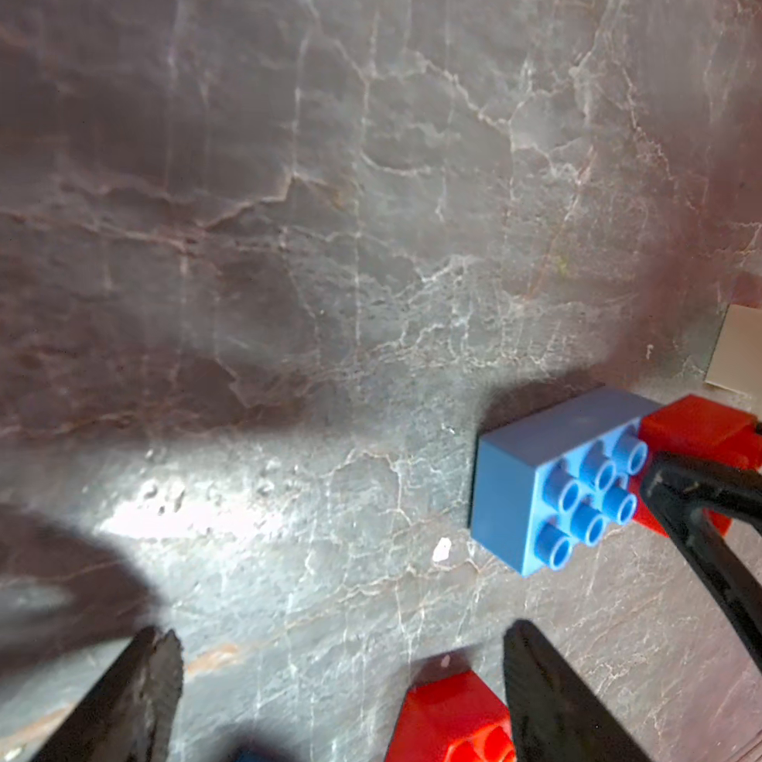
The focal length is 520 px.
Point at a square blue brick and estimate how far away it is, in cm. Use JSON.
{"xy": [536, 452], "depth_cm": 13.6}
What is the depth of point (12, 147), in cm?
7.1
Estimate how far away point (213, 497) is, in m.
0.103
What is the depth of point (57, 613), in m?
0.092
